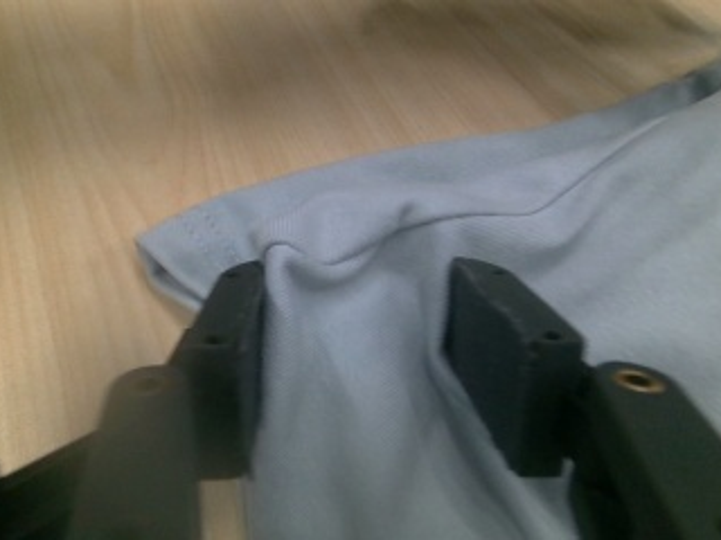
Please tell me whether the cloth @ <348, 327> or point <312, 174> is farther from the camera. point <312, 174>
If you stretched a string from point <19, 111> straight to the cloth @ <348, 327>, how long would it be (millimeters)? approx. 133 millimeters
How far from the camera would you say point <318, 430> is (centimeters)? approx. 8 centimeters
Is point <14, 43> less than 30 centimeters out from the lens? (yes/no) yes
